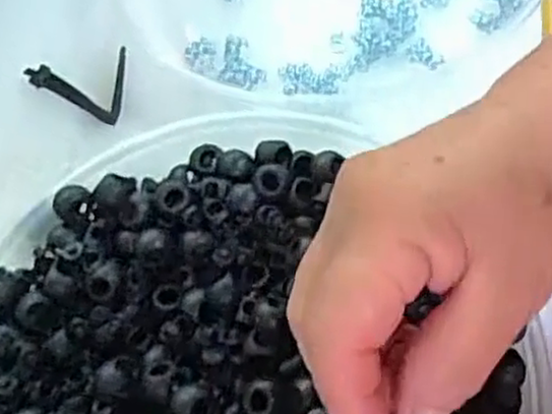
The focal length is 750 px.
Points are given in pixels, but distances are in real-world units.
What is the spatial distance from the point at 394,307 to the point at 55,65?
283 millimetres

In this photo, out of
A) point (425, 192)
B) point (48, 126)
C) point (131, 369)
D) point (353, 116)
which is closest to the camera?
point (425, 192)

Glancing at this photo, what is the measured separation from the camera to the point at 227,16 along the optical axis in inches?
16.04

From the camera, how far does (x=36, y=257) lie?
1.094 ft

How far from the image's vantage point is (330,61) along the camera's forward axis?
1.250 feet

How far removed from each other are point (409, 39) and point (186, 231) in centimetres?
15.2

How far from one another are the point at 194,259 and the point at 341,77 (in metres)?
0.12

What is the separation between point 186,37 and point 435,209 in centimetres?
24.8

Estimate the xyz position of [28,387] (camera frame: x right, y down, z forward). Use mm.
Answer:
(-91, 67, 309)

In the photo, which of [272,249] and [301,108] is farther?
[301,108]

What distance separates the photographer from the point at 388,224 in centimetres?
19.4

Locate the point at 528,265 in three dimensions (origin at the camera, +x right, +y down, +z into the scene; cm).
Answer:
(7.1, 1.7, 20.6)

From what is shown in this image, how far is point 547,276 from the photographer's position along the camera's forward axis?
208mm

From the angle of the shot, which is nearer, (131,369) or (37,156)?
(131,369)

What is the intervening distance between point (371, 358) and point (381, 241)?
0.03m

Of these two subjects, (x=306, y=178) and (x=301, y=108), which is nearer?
(x=306, y=178)

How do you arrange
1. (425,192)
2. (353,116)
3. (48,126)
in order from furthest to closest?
(48,126), (353,116), (425,192)

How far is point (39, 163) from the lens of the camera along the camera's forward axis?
1.318 feet

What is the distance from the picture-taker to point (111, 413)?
303 millimetres

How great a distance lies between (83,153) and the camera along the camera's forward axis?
397 millimetres

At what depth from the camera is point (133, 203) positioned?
32.9cm

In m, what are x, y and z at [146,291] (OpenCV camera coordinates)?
(-0.051, 0.033, 0.321)

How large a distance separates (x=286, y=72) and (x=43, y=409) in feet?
0.60
